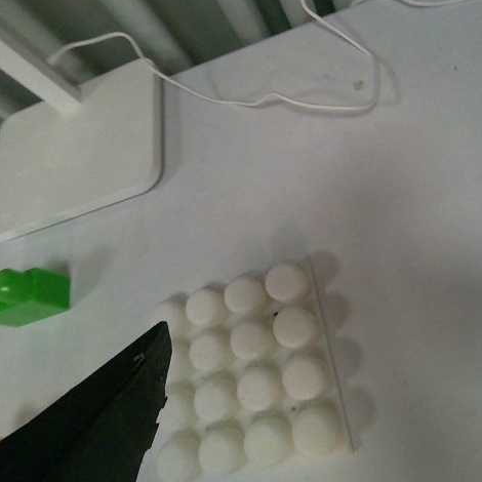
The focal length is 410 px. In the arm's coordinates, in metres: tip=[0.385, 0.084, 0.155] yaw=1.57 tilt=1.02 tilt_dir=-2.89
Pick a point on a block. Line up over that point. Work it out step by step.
Block: at (17, 297)
Where the gripper would land: (412, 395)
Error right in the image ≈ -0.289 m
Error up in the image ≈ 0.072 m
Image right, in the arm's axes = (cos(yaw), sin(yaw)) = (cos(1.57), sin(1.57)) = (0.001, 1.000)
Image up, in the arm's axes = (-sin(yaw), cos(yaw)) = (-1.000, 0.001)
Move = error right × image right + error up × image up = -0.289 × (0.001, 1.000) + 0.072 × (-1.000, 0.001) = (-0.072, -0.289) m
Goal = tip + move = (0.385, 0.084) + (-0.072, -0.289) = (0.313, -0.205) m
Length of the move = √((-0.072)² + (-0.289)²) = 0.298 m
Lined up to begin with (within 0.02 m)? 0.298 ≥ 0.02, so no
